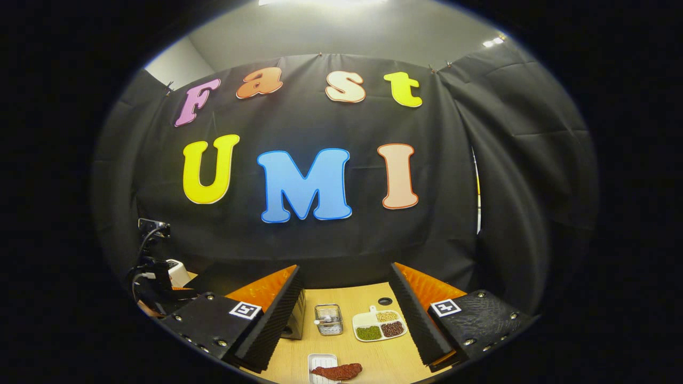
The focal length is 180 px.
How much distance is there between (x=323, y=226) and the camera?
2.054 feet

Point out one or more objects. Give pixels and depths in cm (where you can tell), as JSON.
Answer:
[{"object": "wooden table", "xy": [352, 298], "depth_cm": 52.8}, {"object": "oven", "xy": [295, 321]}, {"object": "small wire basket", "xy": [328, 319]}, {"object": "small white tray", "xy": [320, 360]}]

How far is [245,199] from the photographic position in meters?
0.57

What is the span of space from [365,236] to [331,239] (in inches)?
5.23

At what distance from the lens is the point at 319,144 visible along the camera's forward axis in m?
0.62

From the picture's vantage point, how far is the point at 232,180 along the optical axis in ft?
1.83

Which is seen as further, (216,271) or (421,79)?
(421,79)

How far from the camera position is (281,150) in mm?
591

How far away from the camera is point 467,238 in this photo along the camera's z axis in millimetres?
627

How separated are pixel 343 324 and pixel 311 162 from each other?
64.7 centimetres

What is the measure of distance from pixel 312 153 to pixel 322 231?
33.4 centimetres

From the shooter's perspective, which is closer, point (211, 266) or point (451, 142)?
point (211, 266)

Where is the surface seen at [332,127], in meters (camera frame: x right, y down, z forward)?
(-0.041, -0.307, 0.625)

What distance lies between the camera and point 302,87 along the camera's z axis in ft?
1.96

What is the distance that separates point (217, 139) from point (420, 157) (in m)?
0.88

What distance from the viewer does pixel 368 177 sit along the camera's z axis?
650 millimetres

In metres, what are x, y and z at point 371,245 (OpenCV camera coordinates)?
(0.114, 0.224, 0.645)
